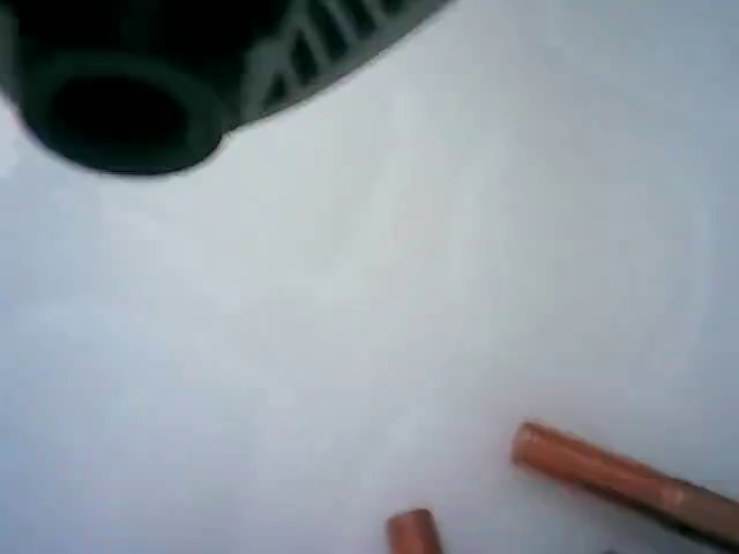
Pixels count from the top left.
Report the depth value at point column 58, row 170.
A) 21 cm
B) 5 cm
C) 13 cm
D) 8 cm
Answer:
A
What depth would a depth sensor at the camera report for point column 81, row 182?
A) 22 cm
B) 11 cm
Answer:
A
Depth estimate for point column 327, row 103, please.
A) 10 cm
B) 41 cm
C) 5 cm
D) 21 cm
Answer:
D
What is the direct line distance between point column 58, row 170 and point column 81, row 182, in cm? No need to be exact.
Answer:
1 cm
